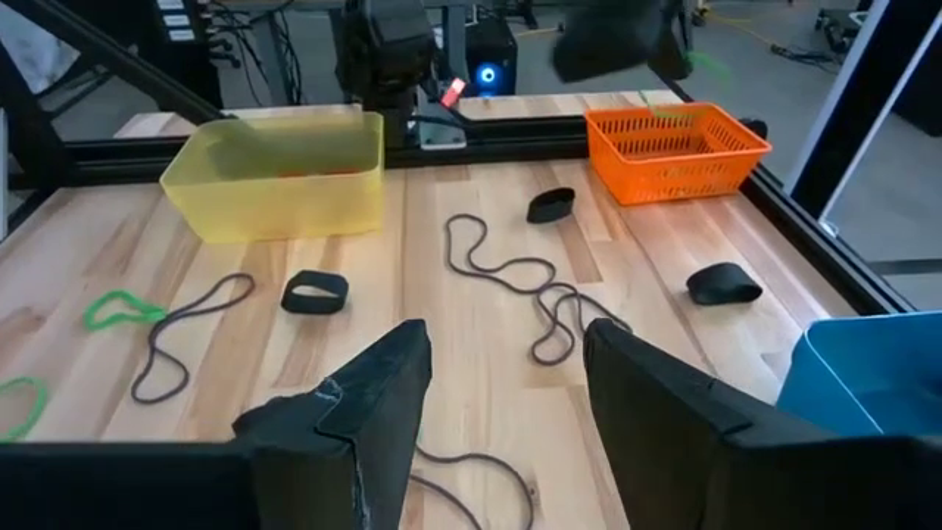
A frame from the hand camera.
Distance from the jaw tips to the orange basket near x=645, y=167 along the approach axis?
35 centimeters more.
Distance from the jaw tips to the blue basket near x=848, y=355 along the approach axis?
16 centimeters more.
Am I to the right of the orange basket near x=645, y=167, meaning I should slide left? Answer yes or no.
No.
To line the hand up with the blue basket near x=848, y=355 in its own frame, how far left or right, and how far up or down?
It's 22 centimeters to the right and 10 centimeters down in the gripper's frame.
